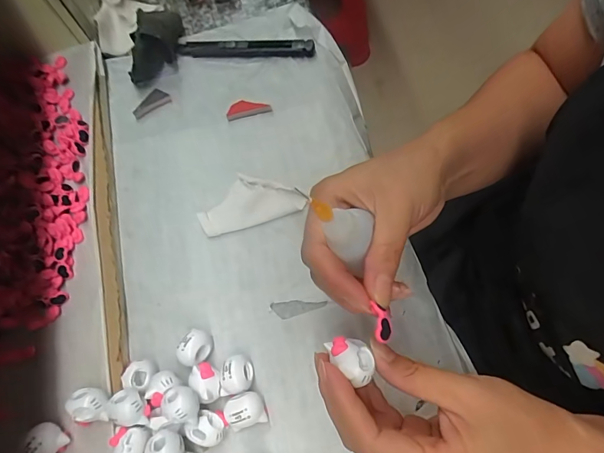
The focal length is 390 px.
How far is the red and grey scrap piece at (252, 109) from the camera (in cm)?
34.1
